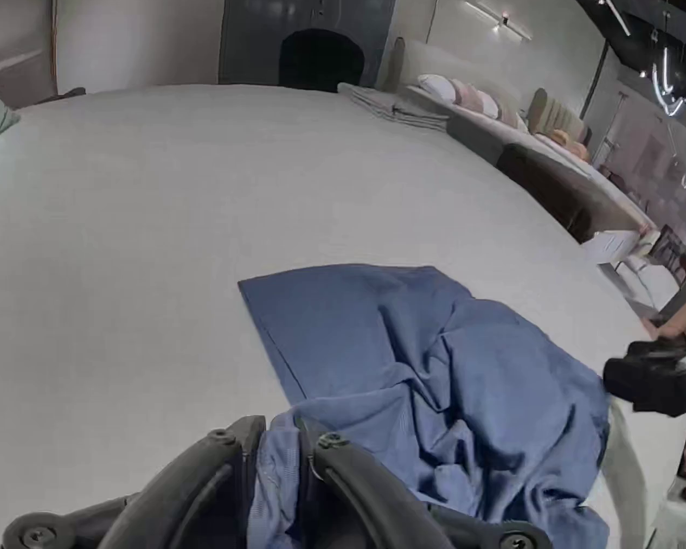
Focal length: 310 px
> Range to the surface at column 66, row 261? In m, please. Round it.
0.22 metres
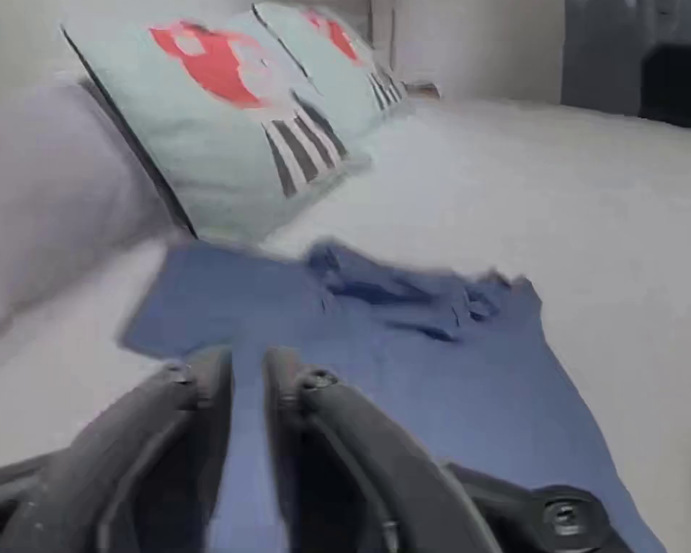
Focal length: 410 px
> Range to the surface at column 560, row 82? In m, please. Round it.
2.41 metres
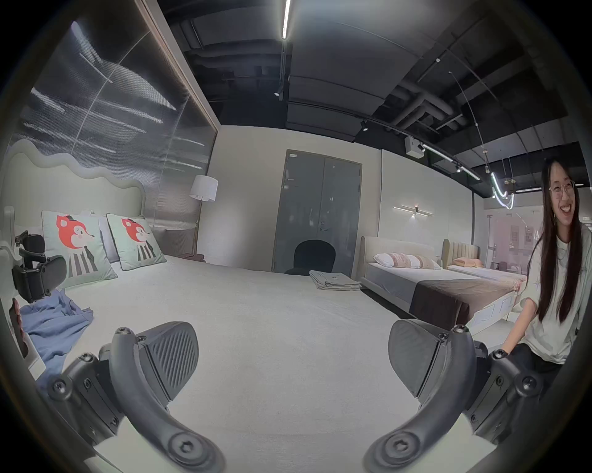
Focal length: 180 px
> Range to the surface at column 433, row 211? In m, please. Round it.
3.19 metres
